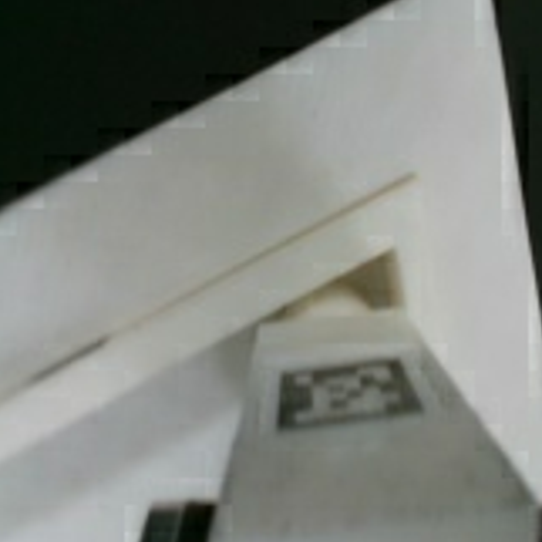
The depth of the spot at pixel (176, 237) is 4.3 in.
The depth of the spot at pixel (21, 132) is 5.6 in.
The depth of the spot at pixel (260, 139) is 4.2 in.
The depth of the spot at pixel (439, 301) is 4.2 in.
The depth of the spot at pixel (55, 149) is 5.5 in.
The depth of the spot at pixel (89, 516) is 5.7 in.
